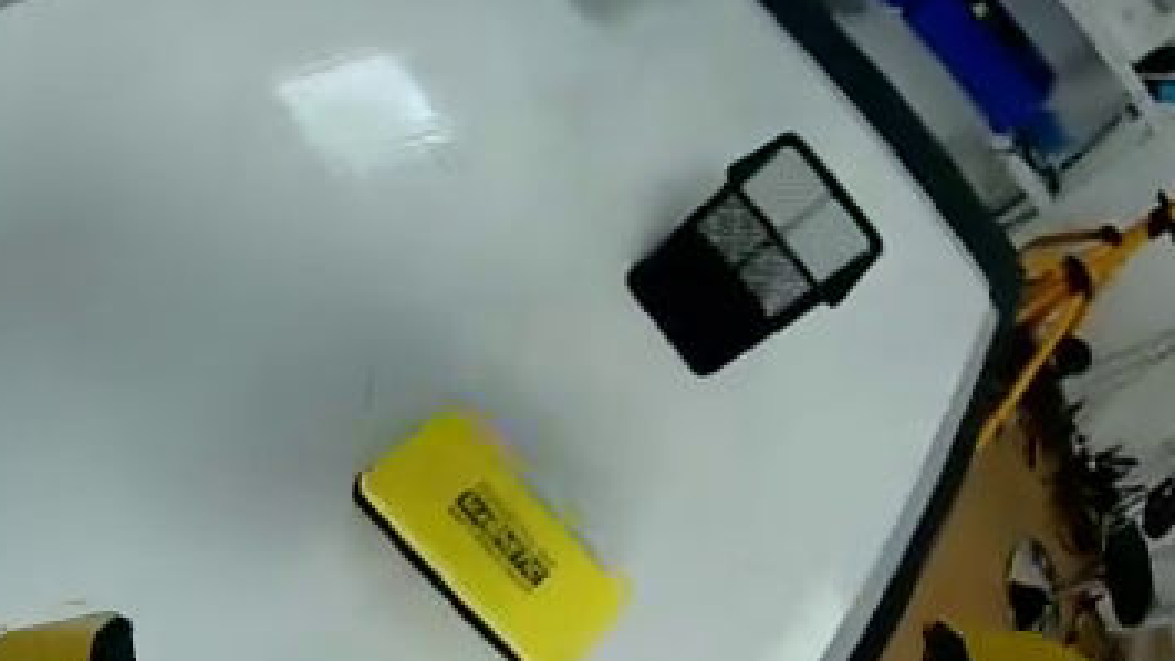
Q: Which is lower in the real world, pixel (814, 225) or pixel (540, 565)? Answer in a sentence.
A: Of pixel (814, 225) and pixel (540, 565), pixel (540, 565) is lower.
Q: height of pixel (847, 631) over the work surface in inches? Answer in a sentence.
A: Pixel (847, 631) is 0.0 inches above the work surface.
